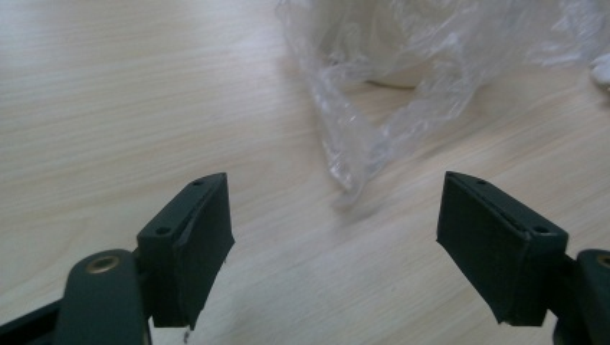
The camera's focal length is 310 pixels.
(1) Which one is farther, camera-wise: the surface at (154, 237) or the surface at (567, 53)?
Solution: The surface at (567, 53) is further away.
(2) Estimate how far from the lens the surface at (160, 282) is. In millimetres, please.
Solution: About 67 mm from the camera.
(3) What distance is there between the surface at (527, 130) and the surface at (48, 193) (millimetres)?
Solution: Roughly 304 mm in a straight line.
(4) Need depth of the surface at (527, 130) from the camera. In millimetres, please.
Solution: That's 225 mm.
